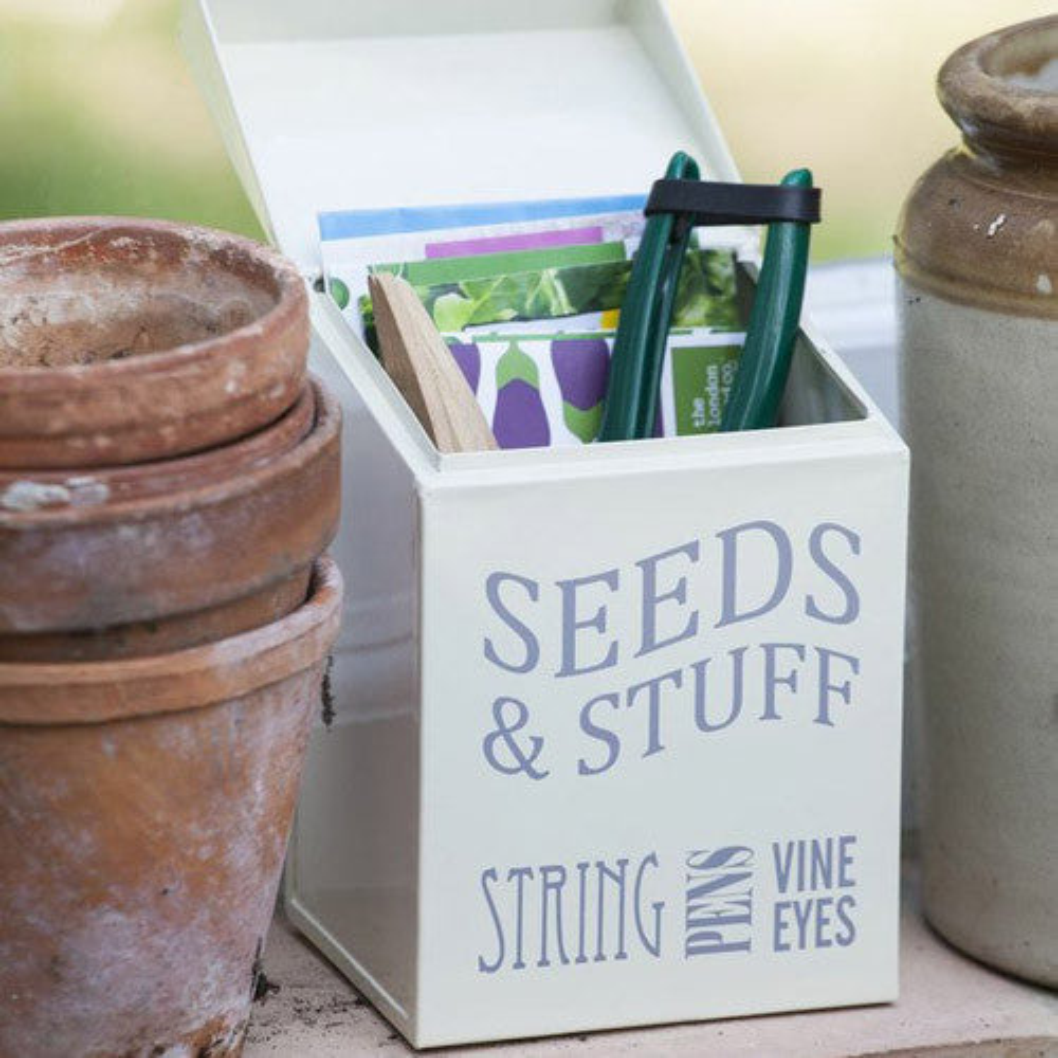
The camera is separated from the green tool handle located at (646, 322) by 1149 mm.
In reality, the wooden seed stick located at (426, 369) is 19 mm wide.
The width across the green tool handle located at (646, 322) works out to 14 mm.
